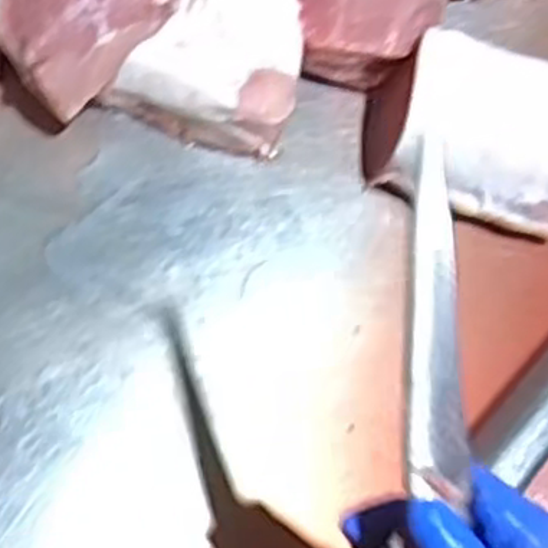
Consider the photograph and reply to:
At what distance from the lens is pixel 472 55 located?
2.338 ft

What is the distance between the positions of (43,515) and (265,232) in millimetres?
253

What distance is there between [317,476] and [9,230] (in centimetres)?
27.5

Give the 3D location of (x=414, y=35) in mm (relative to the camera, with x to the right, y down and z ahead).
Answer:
(97, -169, 714)

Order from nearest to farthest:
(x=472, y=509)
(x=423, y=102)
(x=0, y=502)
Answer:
(x=472, y=509) → (x=0, y=502) → (x=423, y=102)

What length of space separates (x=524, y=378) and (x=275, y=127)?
0.804 ft

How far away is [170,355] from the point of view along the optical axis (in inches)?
25.41

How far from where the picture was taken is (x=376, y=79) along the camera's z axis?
75.5cm

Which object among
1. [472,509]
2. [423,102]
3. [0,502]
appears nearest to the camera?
[472,509]

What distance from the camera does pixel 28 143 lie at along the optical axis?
706mm

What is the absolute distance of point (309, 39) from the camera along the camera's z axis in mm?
713

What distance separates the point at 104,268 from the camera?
66.6cm

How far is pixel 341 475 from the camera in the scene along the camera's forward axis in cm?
63.7

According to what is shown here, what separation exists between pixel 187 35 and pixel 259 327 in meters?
0.21

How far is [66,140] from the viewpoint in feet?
2.34

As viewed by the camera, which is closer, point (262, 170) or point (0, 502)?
point (0, 502)

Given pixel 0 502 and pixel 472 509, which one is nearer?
pixel 472 509

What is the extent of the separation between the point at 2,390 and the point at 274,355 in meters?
0.19

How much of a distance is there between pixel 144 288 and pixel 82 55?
16.4cm

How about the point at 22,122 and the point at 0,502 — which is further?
the point at 22,122

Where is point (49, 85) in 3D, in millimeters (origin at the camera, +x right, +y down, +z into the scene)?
(-153, -129, 647)

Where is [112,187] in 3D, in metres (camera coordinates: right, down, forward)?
(-0.118, -0.063, 0.698)

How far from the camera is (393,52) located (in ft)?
2.33
